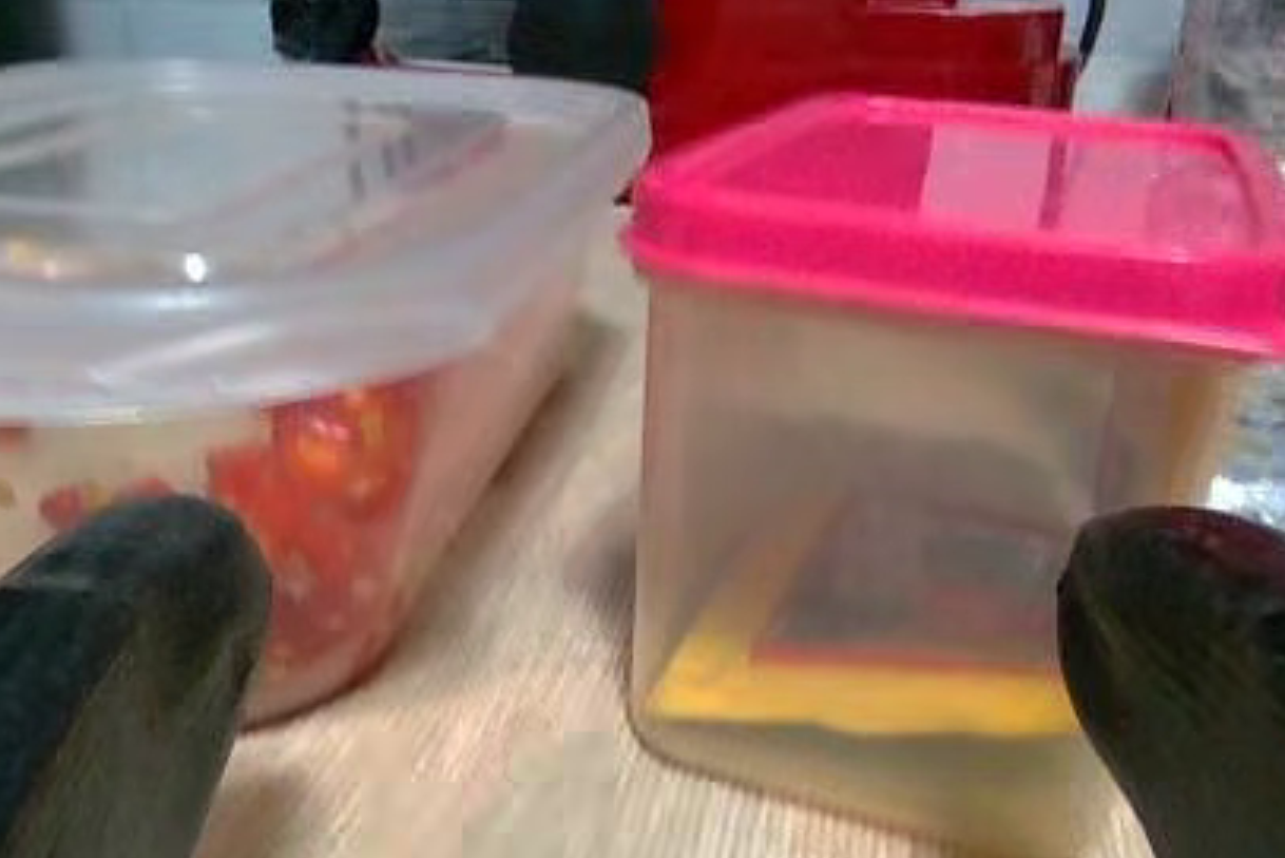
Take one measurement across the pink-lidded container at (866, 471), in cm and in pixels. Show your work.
True size ≈ 5.2 cm
Endpoints: (645, 454), (1194, 498)
Size in pixels = sqrt((1194 - 645)^2 + (498 - 454)^2) = 551 px
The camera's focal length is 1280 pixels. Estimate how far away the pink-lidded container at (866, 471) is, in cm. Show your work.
Depth = focal length * true size / size in pixels = 1280 * 5.2 / 551 = 12.1 cm
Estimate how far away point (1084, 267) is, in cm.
10.4
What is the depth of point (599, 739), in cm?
15.7
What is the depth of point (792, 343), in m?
0.12
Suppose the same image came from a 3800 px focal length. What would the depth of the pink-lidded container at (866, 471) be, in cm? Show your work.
Depth = focal length * true size / size in pixels = 3800 * 5.2 / 551 = 35.9 cm
